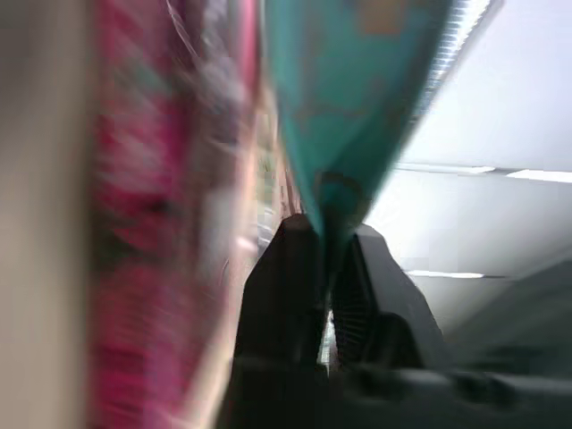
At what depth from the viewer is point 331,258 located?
7.9 cm

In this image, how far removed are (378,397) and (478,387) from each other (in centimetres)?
1.6

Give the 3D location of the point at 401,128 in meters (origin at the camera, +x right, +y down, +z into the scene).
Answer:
(0.027, -0.021, 0.083)

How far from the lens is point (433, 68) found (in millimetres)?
84

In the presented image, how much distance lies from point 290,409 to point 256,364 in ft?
0.03

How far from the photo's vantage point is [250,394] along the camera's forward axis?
0.177 feet

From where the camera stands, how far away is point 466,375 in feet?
0.18

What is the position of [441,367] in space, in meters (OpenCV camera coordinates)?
(0.028, 0.028, 0.064)

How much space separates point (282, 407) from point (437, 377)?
0.97 inches

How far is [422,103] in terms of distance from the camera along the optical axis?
8.5 centimetres

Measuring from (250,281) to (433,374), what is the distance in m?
0.04

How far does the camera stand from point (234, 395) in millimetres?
54

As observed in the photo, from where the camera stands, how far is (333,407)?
5.1 centimetres

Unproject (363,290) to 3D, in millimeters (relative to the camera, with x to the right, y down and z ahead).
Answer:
(15, 15, 69)

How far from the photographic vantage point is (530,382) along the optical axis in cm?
5.5

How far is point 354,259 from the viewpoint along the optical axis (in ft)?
0.24
